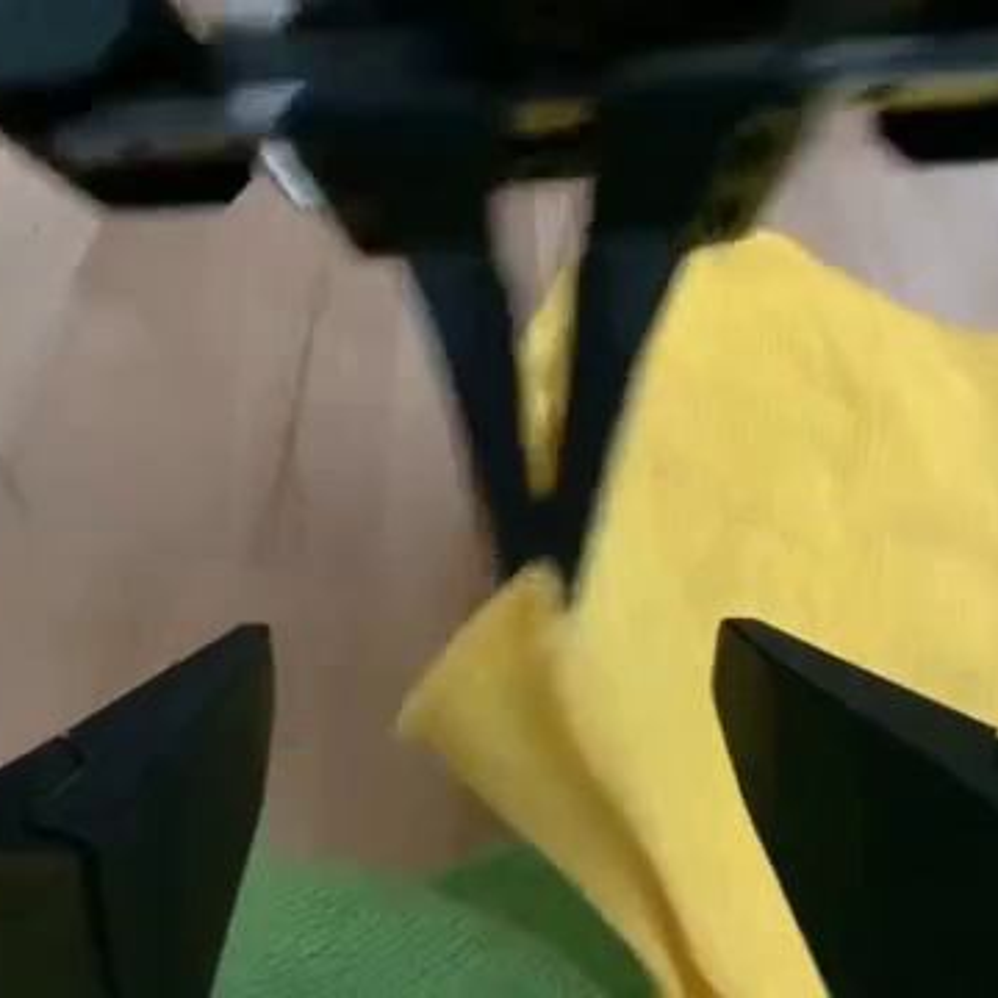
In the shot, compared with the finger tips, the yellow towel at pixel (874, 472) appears higher.
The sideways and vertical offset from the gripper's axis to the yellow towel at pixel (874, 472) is 13.6 cm to the right and 3.3 cm down.
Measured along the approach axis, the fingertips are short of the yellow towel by 16.9 cm.
